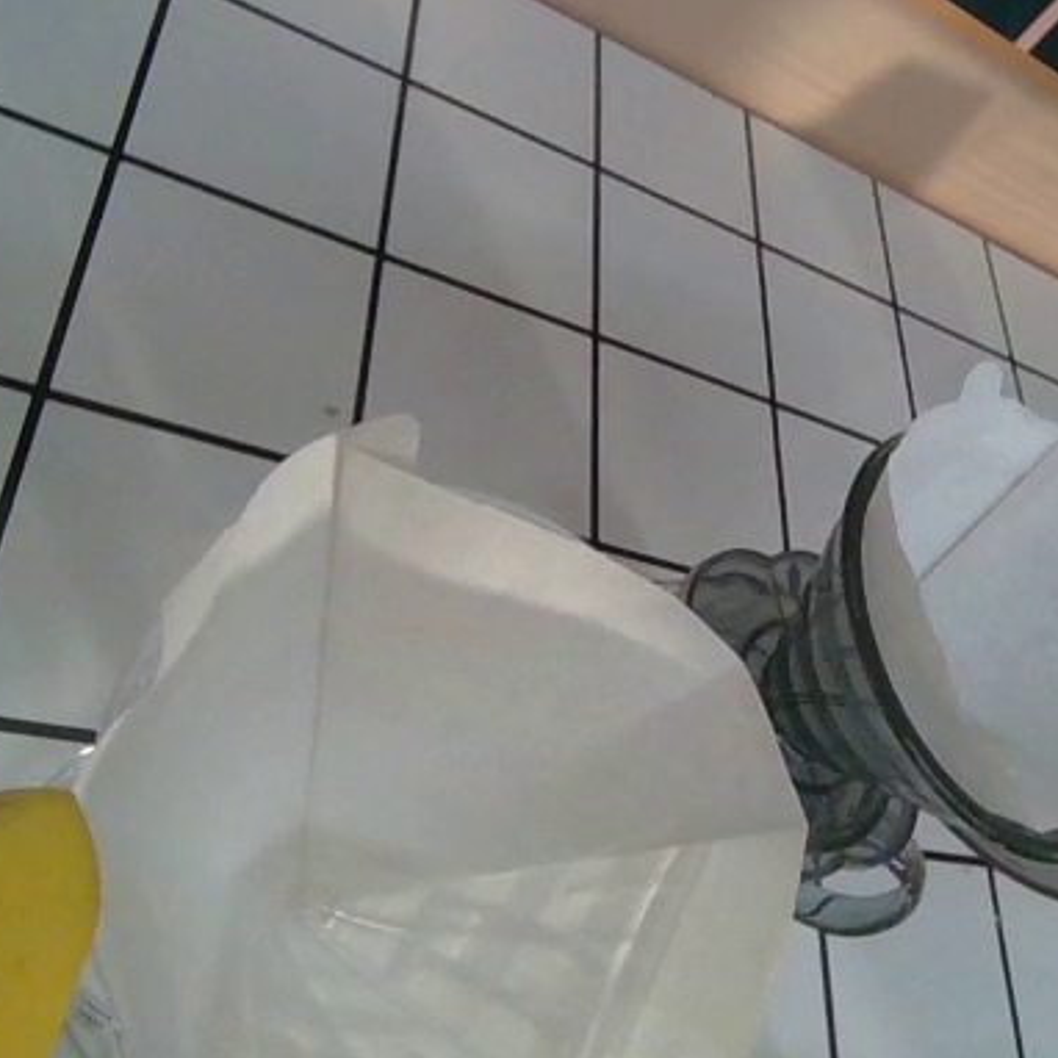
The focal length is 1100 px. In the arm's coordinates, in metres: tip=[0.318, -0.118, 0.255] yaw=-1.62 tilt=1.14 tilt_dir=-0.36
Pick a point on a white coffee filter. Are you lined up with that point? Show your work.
White coffee filter: pixel (430, 746)
Going straight down, the gripper lands at: (56, 1047)
Offset right in the image ≈ 0.023 m
Offset up in the image ≈ 0.040 m
Image right, in the arm's axes = (cos(yaw), sin(yaw)) = (cos(-1.62), sin(-1.62)) = (-0.049, -0.999)
Image up, in the arm's axes = (-sin(yaw), cos(yaw)) = (0.999, -0.049)
Move = offset right × image right + offset up × image up = 0.023 × (-0.049, -0.999) + 0.040 × (0.999, -0.049) = (0.039, -0.025) m
Target = tip + move = (0.318, -0.118) + (0.039, -0.025) = (0.357, -0.143) m
Length of the move = √(0.039² + (-0.025)²) = 0.046 m
Lined up (within 0.02 m)? 0.046 ≥ 0.02, so no
